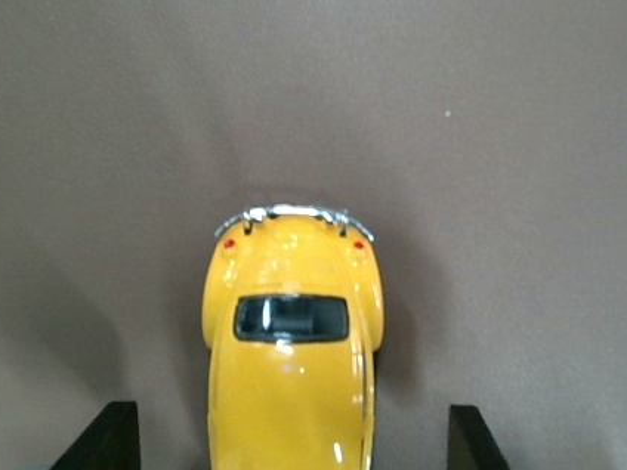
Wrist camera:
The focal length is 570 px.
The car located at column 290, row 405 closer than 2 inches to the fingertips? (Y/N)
Y
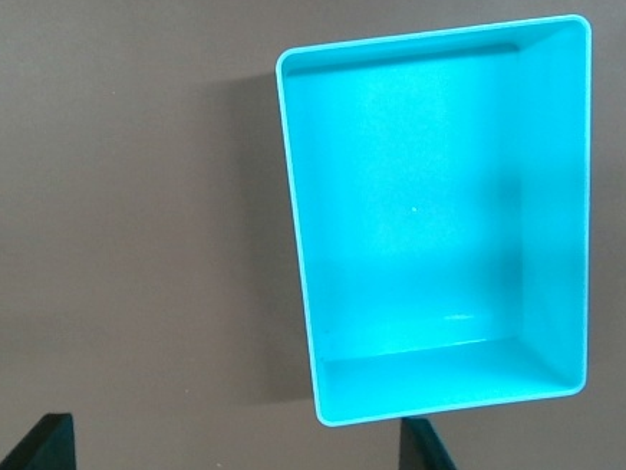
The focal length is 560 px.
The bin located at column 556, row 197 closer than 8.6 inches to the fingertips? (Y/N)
N
